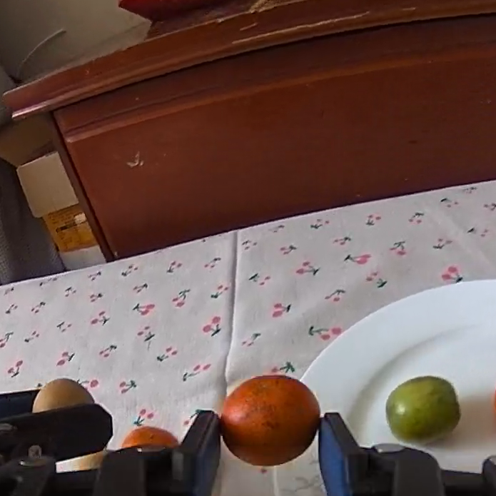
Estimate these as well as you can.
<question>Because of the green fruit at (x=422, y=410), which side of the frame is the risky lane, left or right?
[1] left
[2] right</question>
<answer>2</answer>
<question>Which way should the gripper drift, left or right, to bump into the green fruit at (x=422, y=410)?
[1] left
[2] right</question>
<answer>2</answer>
